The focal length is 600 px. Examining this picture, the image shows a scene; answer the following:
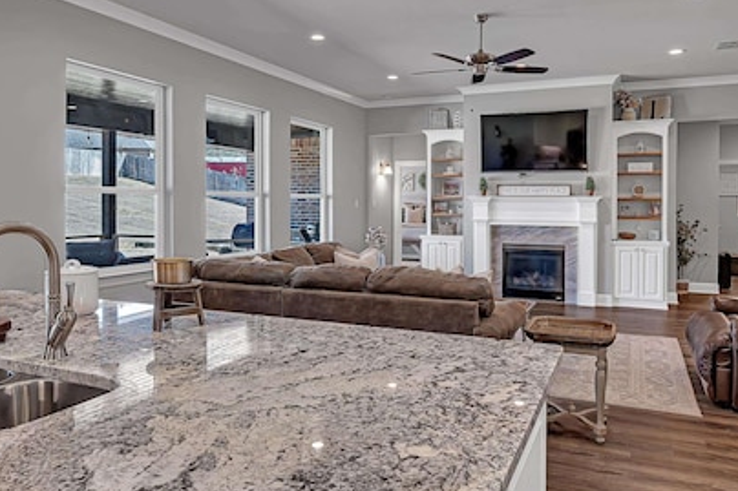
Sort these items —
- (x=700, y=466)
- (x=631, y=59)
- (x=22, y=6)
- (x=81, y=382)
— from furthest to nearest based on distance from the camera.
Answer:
(x=631, y=59)
(x=22, y=6)
(x=700, y=466)
(x=81, y=382)

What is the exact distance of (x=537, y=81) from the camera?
771 centimetres

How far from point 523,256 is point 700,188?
2975 millimetres

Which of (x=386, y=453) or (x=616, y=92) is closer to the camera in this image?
(x=386, y=453)

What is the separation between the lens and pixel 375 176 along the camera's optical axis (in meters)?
9.88

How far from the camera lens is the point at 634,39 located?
230 inches

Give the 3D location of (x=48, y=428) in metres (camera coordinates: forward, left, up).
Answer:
(1.09, 0.57, -0.33)

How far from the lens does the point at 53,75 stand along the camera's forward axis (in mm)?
4551

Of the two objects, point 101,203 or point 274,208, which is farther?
point 274,208

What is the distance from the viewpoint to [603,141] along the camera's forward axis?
765 cm

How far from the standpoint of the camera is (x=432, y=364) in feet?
5.07

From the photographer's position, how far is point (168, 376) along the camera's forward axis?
4.58 feet

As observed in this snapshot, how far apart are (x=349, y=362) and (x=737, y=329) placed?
9.96ft

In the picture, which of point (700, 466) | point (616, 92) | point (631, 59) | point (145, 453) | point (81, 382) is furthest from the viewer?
point (616, 92)

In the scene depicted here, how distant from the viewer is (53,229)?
4577 millimetres

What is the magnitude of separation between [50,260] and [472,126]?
7.26 m

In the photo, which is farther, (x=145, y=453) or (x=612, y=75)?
(x=612, y=75)

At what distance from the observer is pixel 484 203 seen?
26.6 ft

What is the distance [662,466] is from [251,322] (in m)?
2.18

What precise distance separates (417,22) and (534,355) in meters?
4.37

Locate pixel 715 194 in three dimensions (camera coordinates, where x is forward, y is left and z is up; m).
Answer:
(8.64, -4.97, 0.74)

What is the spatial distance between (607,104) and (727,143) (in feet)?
10.8

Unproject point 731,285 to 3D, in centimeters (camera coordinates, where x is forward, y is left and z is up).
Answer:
(917, -551, -61)
